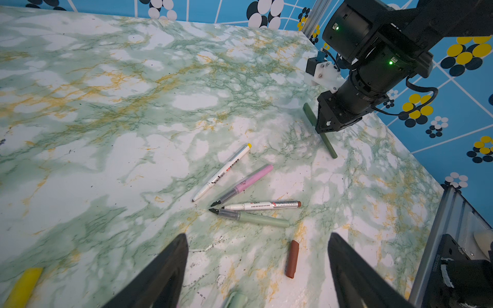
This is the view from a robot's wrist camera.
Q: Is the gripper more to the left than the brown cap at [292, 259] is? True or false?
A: true
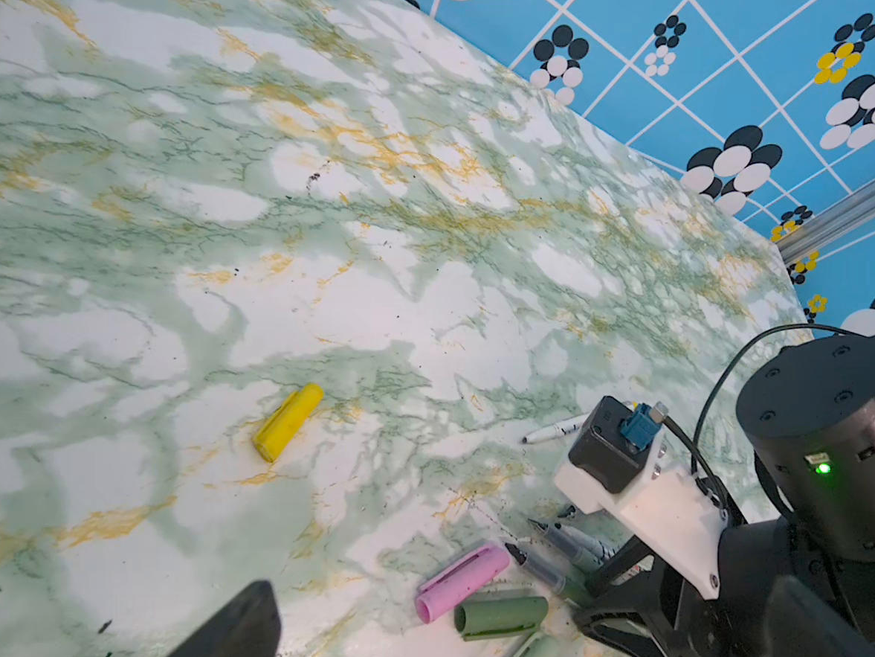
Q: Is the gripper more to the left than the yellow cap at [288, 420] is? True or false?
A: false
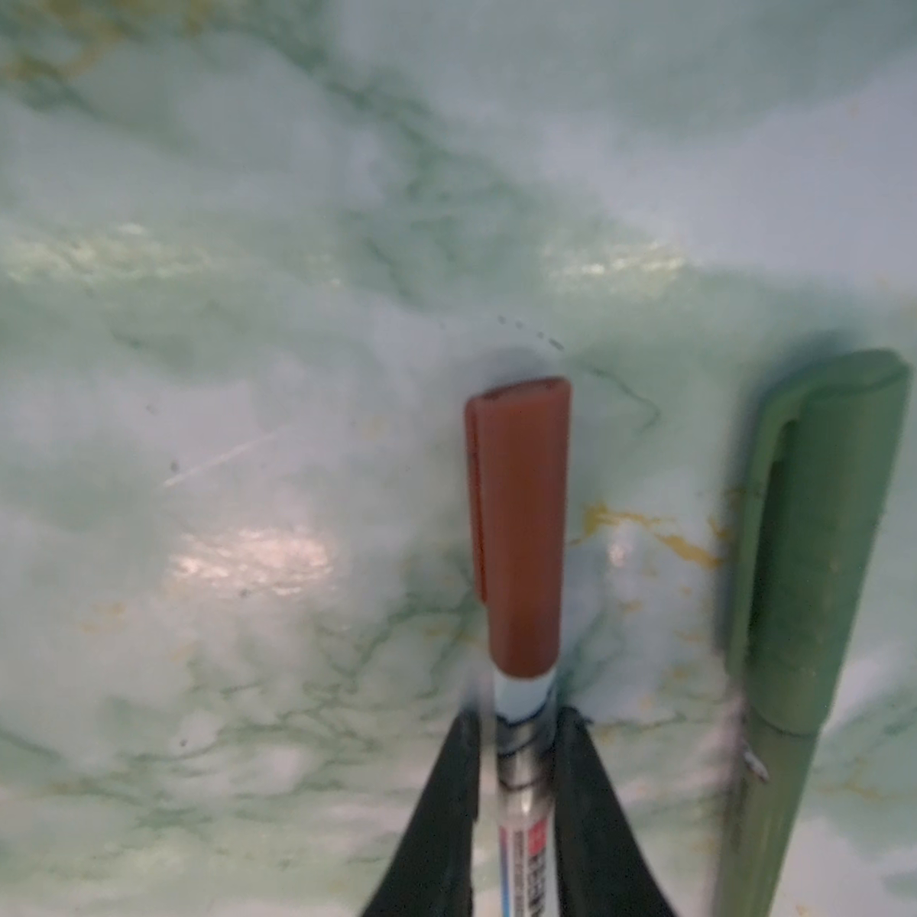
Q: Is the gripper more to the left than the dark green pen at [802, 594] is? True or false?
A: true
